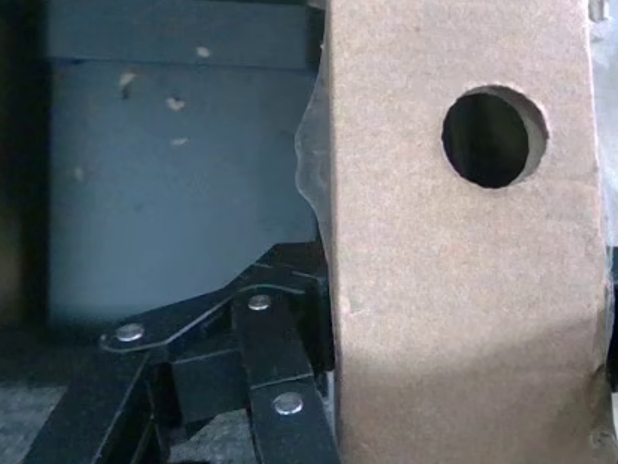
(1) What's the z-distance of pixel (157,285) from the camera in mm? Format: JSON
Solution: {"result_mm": 443}
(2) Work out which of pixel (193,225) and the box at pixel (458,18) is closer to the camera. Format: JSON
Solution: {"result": "box at pixel (458,18)"}
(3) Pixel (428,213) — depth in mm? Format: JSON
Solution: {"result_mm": 114}
